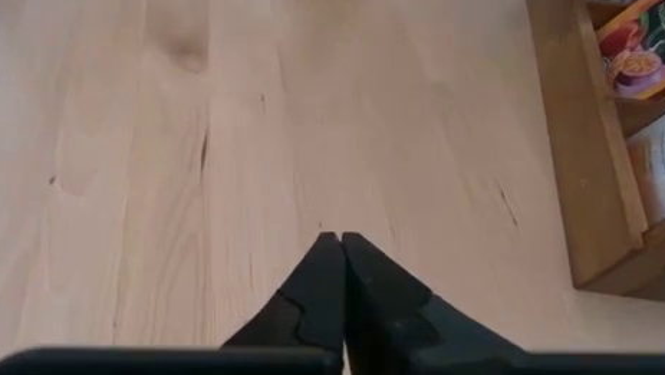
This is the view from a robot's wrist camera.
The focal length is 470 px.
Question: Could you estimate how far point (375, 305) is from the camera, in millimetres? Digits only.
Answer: 74

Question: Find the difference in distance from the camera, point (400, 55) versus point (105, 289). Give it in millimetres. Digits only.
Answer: 98

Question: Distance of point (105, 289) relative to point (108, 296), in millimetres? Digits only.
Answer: 4

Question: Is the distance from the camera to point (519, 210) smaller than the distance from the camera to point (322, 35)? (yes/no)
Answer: Yes

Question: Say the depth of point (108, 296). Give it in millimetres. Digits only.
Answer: 218

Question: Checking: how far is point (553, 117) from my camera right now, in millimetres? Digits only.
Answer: 281

